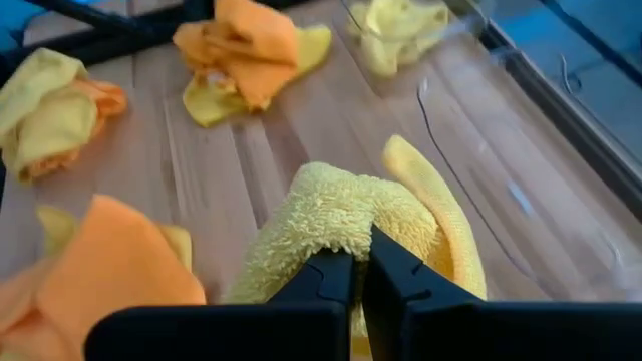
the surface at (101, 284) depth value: 31.2 centimeters
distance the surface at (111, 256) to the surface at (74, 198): 17.6 centimeters
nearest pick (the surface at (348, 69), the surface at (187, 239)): the surface at (187, 239)
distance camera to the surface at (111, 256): 31.7 centimeters
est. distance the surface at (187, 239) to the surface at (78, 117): 22.5 centimeters
